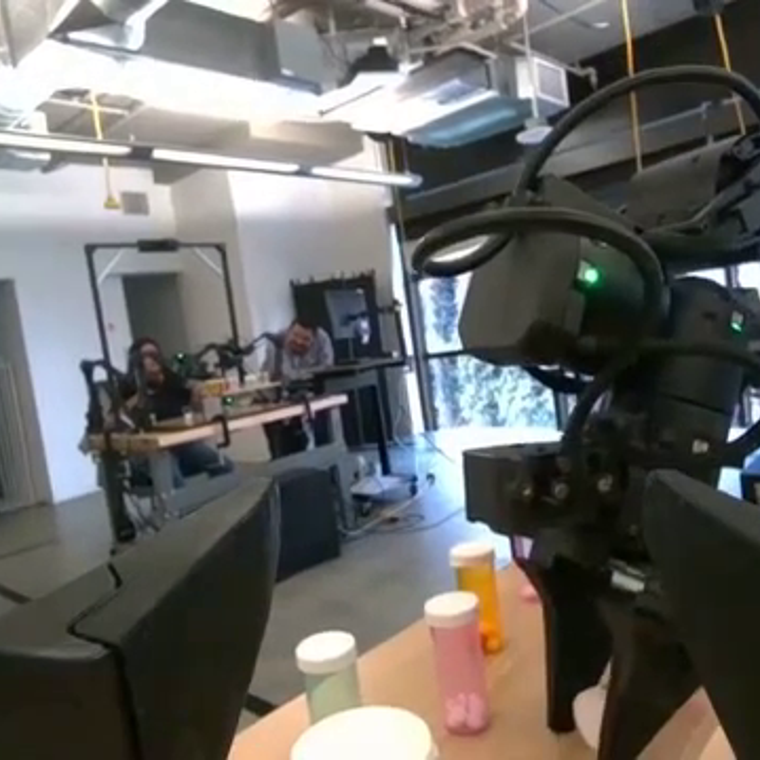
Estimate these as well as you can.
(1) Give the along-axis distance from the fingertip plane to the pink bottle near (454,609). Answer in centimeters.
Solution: Roughly 18.0 cm.
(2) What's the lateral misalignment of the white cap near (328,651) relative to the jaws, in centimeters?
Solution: Maybe 4.1 cm to the left.
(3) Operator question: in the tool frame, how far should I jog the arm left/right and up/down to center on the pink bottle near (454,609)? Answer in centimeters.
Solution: The gripper should go 1.7 cm to the right and 16.0 cm down.
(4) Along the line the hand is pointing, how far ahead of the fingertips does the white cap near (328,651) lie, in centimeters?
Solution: 14.7 cm forward.
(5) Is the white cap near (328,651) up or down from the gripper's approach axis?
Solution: For pointing at the white cap near (328,651), the required vertical shift in the gripper's frame is down.
